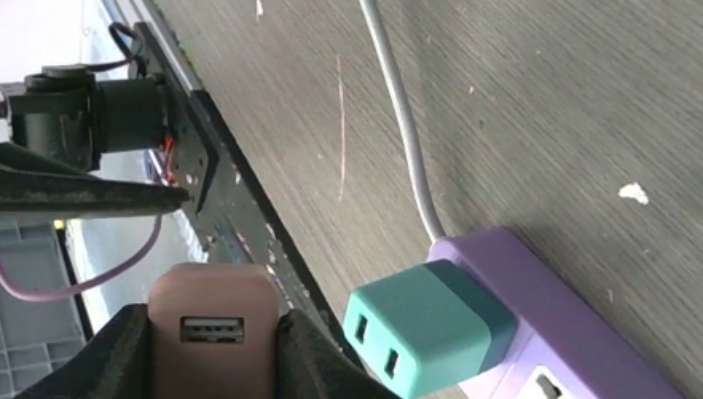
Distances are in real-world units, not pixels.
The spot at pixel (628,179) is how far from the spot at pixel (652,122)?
0.020 m
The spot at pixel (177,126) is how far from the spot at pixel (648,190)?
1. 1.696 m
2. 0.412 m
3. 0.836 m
2. 0.412 m
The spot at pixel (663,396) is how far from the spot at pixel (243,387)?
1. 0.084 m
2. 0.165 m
2. 0.165 m
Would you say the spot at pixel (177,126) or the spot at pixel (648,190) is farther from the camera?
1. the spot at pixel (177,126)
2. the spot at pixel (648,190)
1. the spot at pixel (177,126)
